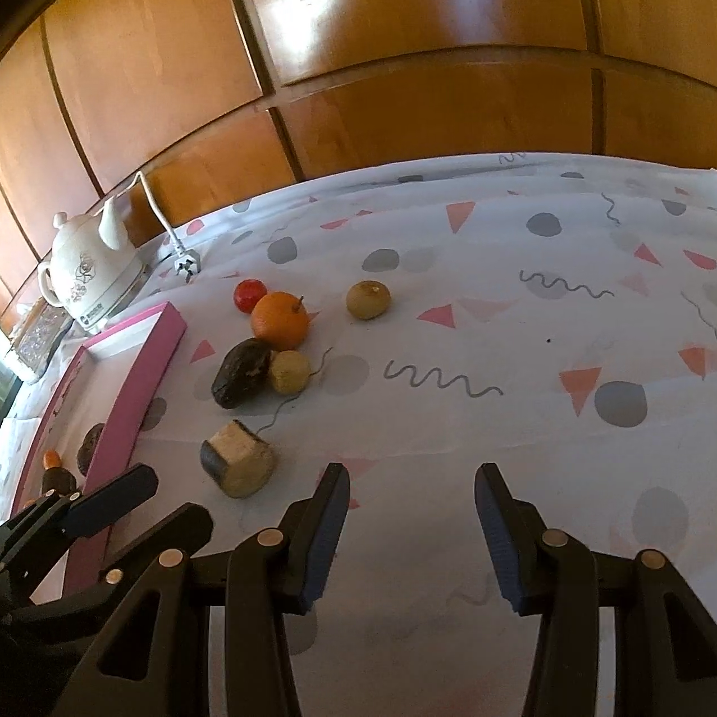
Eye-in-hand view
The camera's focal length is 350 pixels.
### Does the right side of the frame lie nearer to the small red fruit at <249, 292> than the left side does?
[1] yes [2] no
2

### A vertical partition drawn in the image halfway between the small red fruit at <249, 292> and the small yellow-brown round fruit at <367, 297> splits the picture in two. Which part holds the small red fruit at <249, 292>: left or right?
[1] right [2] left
2

